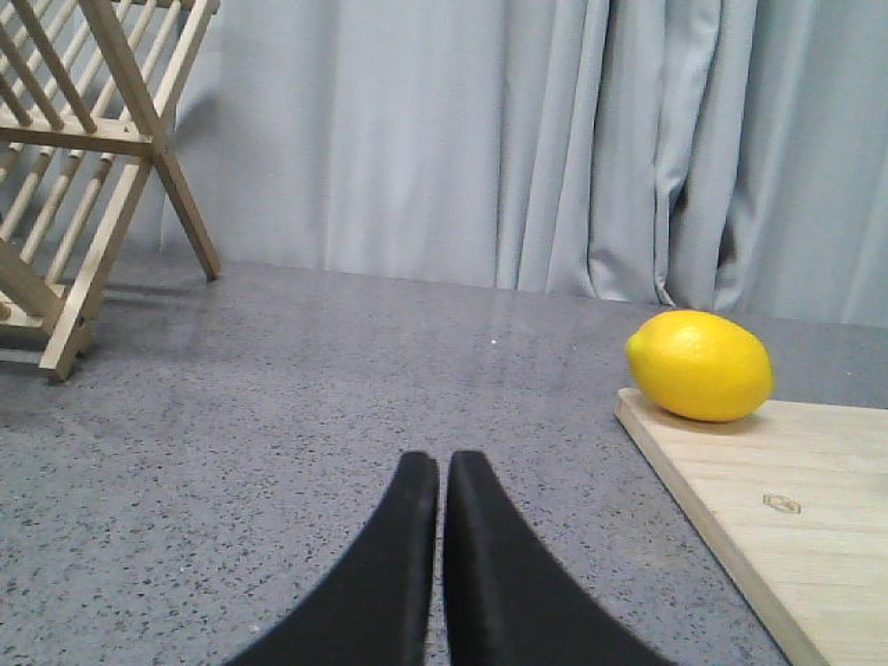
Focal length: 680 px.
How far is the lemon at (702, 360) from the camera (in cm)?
40.3
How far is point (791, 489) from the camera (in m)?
0.347
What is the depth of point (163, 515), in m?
0.300
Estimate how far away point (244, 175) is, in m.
0.741
